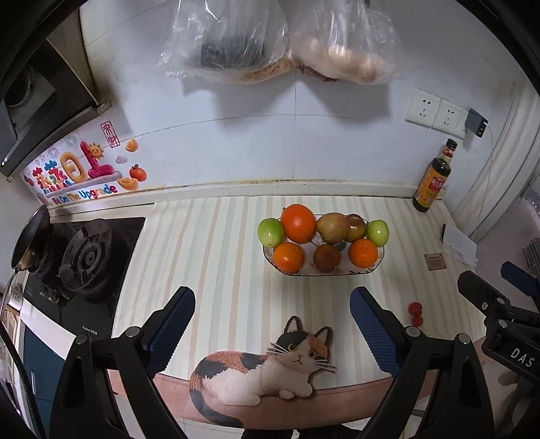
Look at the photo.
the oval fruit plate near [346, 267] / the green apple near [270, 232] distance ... 0.178 m.
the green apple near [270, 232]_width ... 0.054 m.
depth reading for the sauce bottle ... 0.408 m.
